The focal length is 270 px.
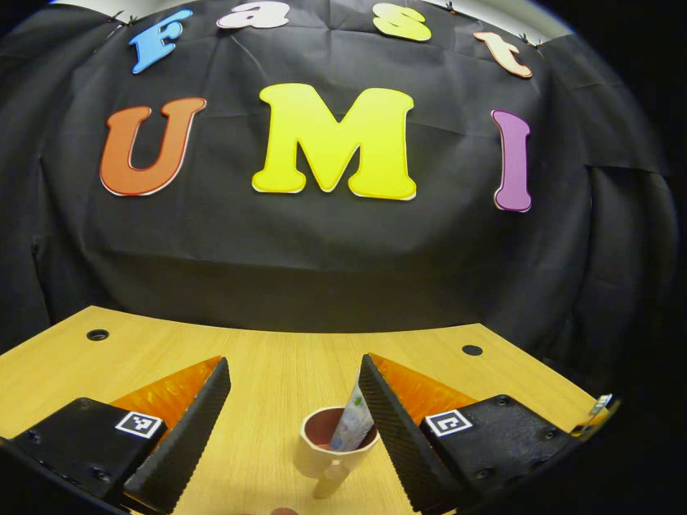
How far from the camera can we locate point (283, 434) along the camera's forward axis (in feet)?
0.81

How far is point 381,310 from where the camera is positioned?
57.8cm

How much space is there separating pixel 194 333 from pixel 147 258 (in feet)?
0.70

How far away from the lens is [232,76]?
429mm

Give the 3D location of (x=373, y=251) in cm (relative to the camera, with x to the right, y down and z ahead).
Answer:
(6.4, -1.3, 55.1)

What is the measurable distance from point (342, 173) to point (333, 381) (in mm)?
444

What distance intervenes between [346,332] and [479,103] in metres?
0.80

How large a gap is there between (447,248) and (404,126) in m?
0.34

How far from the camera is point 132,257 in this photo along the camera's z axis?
43.8 cm

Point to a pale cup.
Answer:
(320, 455)

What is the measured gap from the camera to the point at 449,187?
0.57 m

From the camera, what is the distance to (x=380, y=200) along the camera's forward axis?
54.3 centimetres

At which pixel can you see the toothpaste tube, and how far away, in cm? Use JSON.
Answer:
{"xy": [353, 425], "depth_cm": 19.0}

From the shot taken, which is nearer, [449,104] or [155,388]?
[155,388]

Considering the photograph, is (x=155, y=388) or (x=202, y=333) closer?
(x=155, y=388)

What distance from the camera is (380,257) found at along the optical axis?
0.56m

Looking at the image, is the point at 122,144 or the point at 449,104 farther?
the point at 449,104

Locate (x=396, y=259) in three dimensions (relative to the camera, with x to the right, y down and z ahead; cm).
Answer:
(11.6, 0.4, 56.4)

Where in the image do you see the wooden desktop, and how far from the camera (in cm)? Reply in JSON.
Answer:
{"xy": [269, 347], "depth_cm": 45.1}

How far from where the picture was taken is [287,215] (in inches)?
19.91
